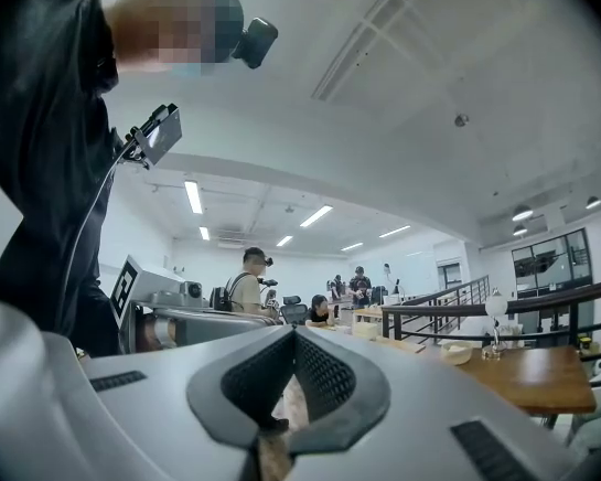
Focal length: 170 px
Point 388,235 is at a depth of 6.2 meters.
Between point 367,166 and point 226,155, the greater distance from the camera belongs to point 367,166.
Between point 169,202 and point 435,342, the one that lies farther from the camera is point 169,202.
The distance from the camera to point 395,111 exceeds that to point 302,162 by 0.5 meters.
